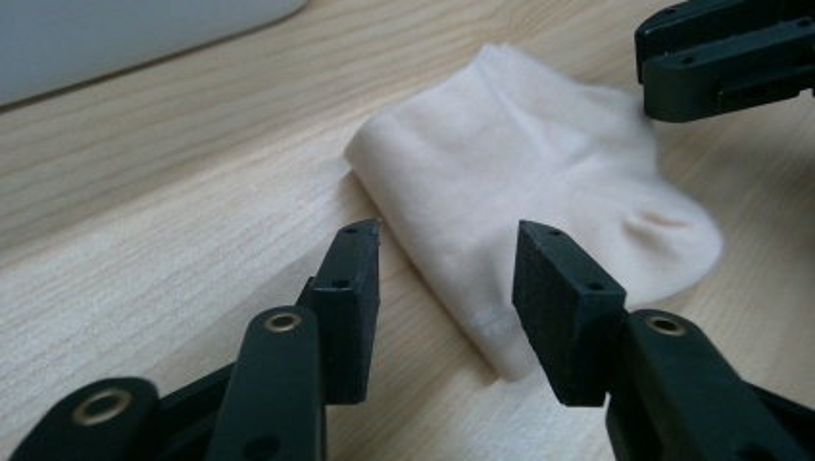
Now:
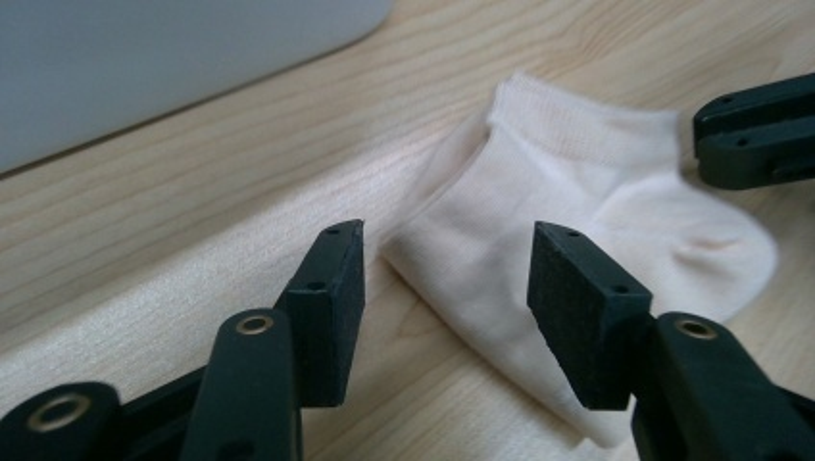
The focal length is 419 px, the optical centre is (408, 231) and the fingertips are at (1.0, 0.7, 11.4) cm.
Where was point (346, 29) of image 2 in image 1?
[271, 8]
